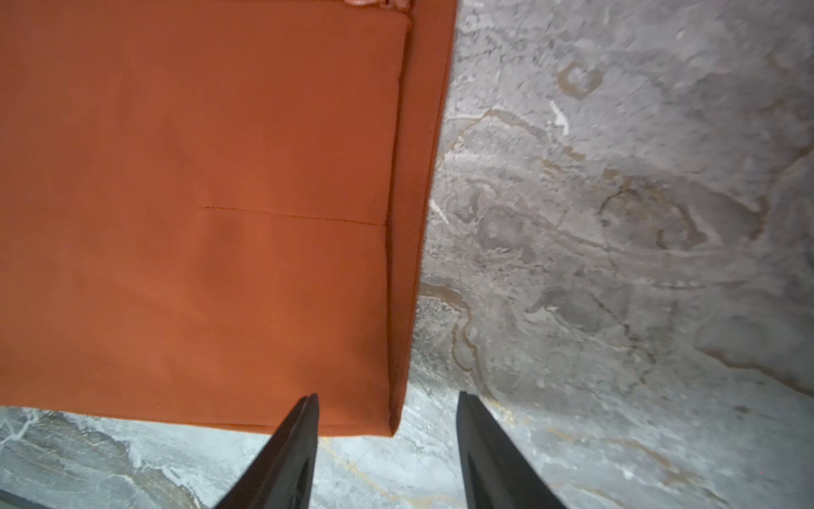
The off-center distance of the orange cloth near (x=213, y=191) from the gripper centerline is 8 cm left.
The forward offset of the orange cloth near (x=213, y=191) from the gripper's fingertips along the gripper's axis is 6 cm.
